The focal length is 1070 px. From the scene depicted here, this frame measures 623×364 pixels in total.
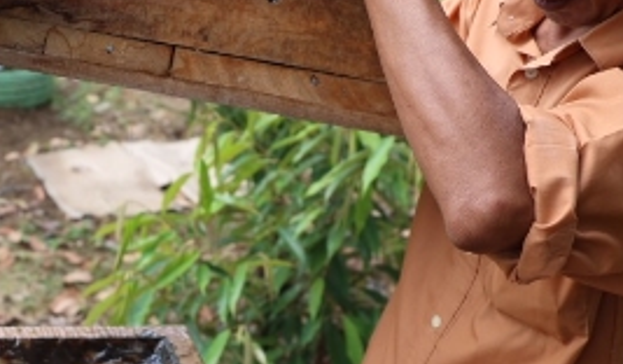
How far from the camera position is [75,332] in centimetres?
196

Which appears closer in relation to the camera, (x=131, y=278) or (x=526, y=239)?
(x=526, y=239)

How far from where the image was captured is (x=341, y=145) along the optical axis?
301cm

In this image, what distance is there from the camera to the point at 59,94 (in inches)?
261

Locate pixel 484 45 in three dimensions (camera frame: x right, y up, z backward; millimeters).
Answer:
(263, 211, -1747)

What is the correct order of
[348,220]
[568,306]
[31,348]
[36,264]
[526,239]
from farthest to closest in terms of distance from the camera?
[36,264]
[348,220]
[31,348]
[568,306]
[526,239]

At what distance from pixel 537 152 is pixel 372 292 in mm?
2010

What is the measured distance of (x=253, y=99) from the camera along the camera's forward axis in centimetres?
168

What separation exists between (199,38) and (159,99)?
5202mm

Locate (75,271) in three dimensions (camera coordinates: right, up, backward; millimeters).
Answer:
(-1014, -388, -4547)

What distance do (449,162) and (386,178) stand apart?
5.46ft

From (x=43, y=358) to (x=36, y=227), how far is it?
3.15 m

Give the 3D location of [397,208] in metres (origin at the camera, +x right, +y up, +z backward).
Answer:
(0.24, -0.08, -3.12)

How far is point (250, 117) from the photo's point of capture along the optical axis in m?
3.10

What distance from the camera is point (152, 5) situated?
165cm

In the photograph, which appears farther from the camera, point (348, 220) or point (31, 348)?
point (348, 220)

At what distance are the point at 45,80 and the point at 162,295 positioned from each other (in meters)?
3.47

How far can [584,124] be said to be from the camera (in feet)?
4.23

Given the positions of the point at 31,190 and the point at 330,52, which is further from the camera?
the point at 31,190

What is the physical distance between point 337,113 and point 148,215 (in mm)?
1532

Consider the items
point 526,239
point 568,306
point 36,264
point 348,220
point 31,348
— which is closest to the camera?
point 526,239

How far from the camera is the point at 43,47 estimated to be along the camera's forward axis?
163 centimetres

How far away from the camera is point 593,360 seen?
1.58 m
